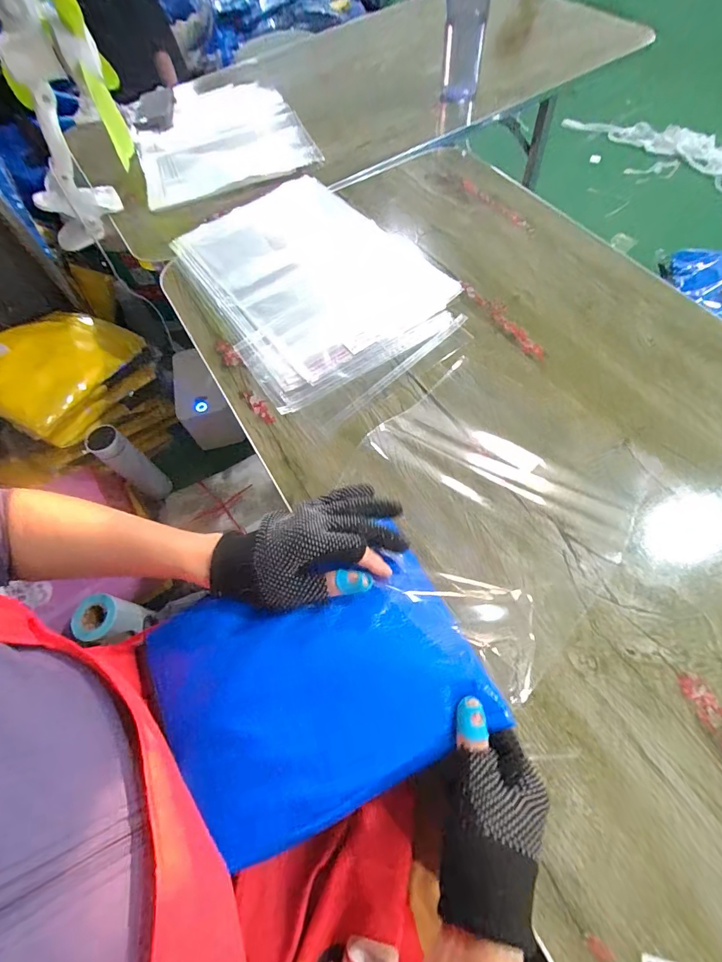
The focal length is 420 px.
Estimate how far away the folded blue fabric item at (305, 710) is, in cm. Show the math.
Edge pixels: (176, 763), (453, 616)
True size ~ 23.7 cm
Size in the image = sqrt((453 - 176)**2 + (763 - 616)**2) = 314 px
Distance = focal length * true size / size in the image = 420 * 23.7 / 314 = 31.7 cm
